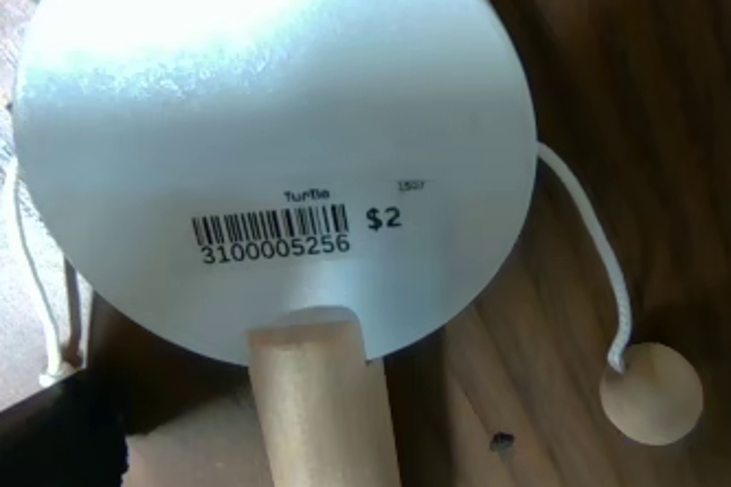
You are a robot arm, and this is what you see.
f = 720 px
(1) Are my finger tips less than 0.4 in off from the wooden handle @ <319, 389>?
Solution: No
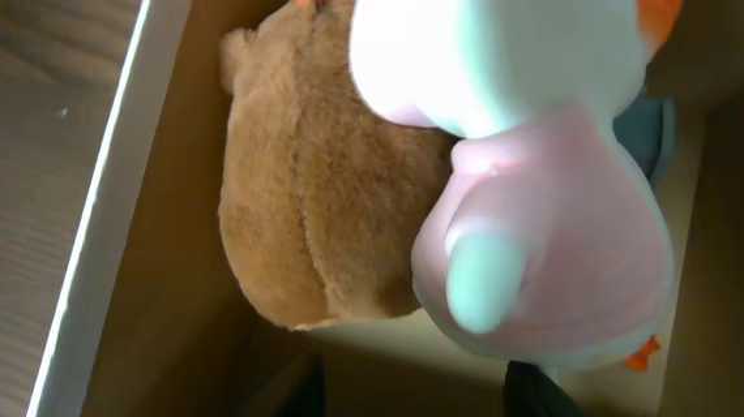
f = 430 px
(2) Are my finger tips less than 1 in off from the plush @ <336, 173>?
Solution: No
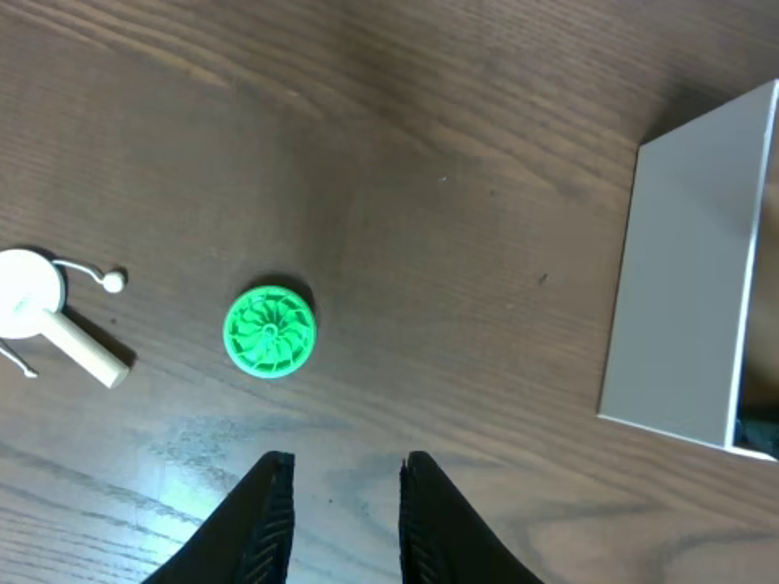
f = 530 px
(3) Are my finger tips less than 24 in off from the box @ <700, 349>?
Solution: Yes
